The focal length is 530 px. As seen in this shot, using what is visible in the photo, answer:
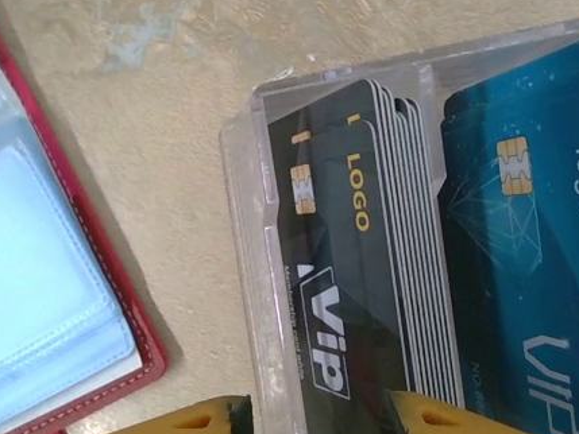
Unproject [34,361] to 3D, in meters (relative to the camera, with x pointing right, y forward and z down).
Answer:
(-0.075, 0.159, 0.043)

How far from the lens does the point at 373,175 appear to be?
0.091m

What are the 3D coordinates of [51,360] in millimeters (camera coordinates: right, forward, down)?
(-70, 159, 42)

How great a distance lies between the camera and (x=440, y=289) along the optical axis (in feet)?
0.316

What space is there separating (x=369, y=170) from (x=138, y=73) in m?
0.092

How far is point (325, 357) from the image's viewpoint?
11.1cm

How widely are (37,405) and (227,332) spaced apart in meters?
0.062

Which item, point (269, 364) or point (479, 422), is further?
point (269, 364)

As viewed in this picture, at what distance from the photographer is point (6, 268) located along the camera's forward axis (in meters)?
0.161

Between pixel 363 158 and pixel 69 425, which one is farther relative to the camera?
pixel 69 425

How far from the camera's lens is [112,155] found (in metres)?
0.157

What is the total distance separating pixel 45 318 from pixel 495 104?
137 millimetres

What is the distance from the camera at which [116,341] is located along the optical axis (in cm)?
15.4

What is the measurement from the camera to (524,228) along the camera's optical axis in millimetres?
91

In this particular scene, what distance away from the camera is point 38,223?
16.0cm

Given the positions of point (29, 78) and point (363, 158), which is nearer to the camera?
point (363, 158)

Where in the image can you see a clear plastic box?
(243,189)
